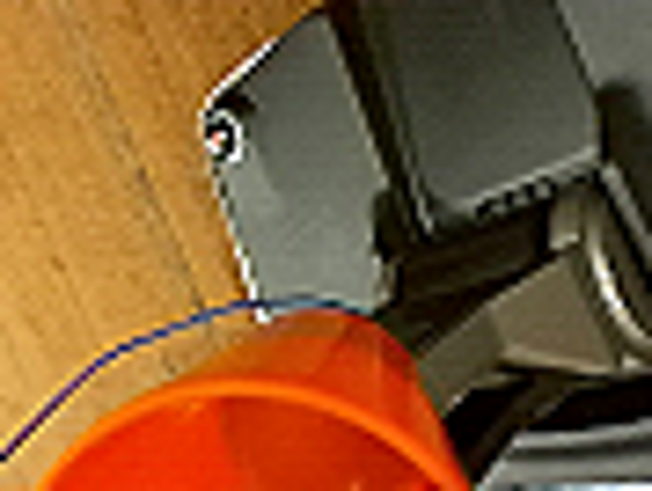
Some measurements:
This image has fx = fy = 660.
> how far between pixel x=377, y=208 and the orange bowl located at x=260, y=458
Around 0.425 m, point to point.
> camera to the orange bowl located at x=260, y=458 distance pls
About 0.184 m from the camera.
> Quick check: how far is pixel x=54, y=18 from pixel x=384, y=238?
The distance is about 0.998 m.
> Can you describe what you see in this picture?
A bright orange-red rounded container sits at the bottom in front of grey and dark mechanical-looking parts, with a wood-toned surface and a thin dark blue curved line on the left.
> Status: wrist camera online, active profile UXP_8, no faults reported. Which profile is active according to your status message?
UXP_8
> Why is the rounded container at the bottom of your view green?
The rounded container at the bottom isn't green; it is bright orange-red.
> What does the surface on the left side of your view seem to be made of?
Wood
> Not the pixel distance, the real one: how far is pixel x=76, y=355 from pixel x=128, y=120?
It's about 0.694 m.
